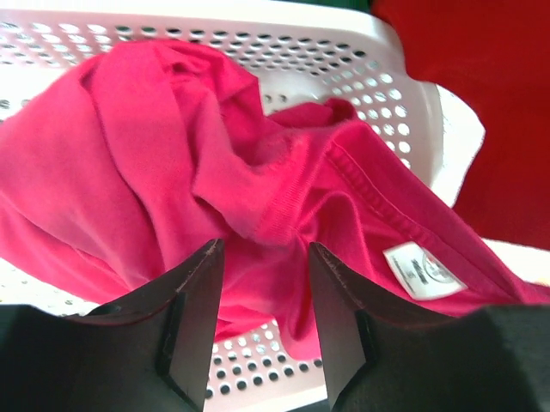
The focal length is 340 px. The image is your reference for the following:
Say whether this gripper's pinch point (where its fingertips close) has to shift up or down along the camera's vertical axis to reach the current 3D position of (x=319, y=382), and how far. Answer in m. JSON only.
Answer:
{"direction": "down", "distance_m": 0.104}

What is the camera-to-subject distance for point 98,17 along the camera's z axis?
147 mm

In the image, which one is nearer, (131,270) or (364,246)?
(364,246)

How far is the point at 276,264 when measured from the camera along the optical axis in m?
0.161

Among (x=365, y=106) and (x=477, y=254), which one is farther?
(x=365, y=106)

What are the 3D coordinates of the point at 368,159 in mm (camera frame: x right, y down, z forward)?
(45, -23, 153)

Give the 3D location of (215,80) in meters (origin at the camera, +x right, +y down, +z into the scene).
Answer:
(-0.030, -0.073, 0.191)

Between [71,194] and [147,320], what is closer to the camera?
[147,320]

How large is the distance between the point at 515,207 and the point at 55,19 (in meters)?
0.227

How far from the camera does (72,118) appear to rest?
152 mm

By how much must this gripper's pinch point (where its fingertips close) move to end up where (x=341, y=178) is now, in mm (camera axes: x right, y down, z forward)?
(36, -32, 9)

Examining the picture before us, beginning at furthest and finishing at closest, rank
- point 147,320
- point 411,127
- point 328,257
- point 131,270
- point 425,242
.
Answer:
point 411,127
point 131,270
point 425,242
point 328,257
point 147,320

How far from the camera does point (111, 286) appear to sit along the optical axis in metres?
0.207

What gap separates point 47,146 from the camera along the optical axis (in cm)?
15.4

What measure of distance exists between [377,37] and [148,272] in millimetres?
169

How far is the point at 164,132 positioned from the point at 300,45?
0.310 feet

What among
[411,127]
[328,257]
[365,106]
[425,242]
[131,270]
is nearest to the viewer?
[328,257]

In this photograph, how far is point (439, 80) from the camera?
0.166 metres

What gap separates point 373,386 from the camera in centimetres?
6.2

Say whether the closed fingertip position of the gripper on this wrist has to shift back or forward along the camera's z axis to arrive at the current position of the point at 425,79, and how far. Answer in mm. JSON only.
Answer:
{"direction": "forward", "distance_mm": 23}

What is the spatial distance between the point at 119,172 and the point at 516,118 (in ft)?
0.598

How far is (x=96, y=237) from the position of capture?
0.162m

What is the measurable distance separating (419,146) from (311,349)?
0.139 meters

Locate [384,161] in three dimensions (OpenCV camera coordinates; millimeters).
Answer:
(52, -21, 150)

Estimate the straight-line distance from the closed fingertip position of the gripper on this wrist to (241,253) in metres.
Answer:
0.017

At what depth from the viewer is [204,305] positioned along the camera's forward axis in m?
0.105

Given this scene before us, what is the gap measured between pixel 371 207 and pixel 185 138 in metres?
0.093
